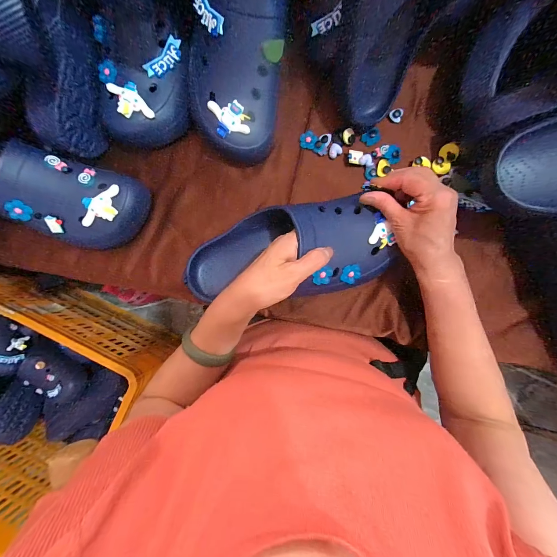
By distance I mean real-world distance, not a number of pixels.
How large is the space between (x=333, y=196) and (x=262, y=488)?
0.34 meters

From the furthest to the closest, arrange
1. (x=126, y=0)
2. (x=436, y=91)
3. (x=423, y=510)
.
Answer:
(x=436, y=91)
(x=126, y=0)
(x=423, y=510)

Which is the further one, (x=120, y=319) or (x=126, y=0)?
(x=120, y=319)

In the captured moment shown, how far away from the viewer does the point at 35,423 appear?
820mm

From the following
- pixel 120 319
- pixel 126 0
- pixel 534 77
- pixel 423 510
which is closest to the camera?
pixel 423 510

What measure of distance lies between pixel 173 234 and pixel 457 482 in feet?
1.31

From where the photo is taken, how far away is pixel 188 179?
15.59 inches

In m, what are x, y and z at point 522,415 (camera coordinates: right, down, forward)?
(0.921, 0.518, 1.014)

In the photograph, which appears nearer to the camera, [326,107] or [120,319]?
[326,107]

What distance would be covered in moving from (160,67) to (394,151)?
332 mm

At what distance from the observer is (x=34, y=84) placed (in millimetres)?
313

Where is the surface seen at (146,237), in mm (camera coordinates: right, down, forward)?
(-191, -59, 387)

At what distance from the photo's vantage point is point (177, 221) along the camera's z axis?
38.9 centimetres

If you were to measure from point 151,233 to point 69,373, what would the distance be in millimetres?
626

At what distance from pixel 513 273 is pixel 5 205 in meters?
0.65

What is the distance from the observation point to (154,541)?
0.516 ft

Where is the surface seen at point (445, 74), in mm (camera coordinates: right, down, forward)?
(227, -277, 364)

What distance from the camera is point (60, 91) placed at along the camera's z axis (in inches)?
12.80

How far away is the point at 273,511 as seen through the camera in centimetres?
16.9

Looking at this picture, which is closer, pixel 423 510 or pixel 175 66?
pixel 423 510

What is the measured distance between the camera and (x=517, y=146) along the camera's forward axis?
0.29 m

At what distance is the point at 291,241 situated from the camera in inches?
11.01

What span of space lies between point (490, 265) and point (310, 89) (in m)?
0.35
